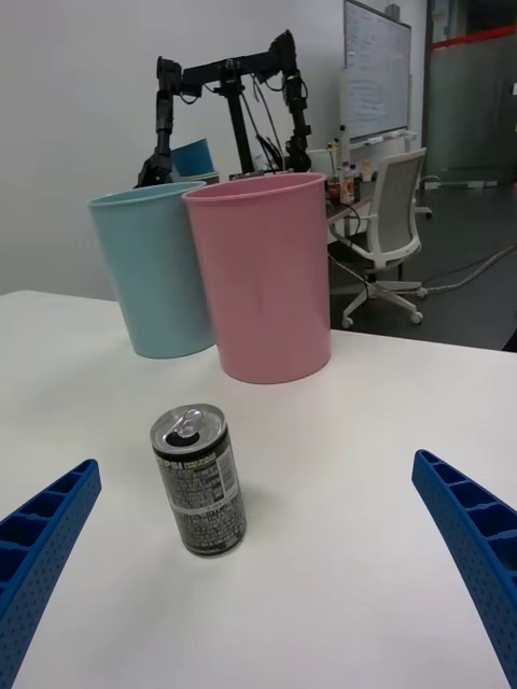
> Say the depth of the can at pixel (200, 478). (Unit: m)
0.27 m
> Distance of the spot at (301, 331) from camera < 0.3 m? Answer yes or no.
no
> Of the spot at (480, 99) and the spot at (154, 412), which has the smaller depth?
the spot at (154, 412)
> Can you tell me whether the spot at (248, 460) or the spot at (385, 20) is closer to the camera?
the spot at (248, 460)
> Can you tell me which is farther away, the spot at (485, 26) or the spot at (295, 23)?
the spot at (485, 26)
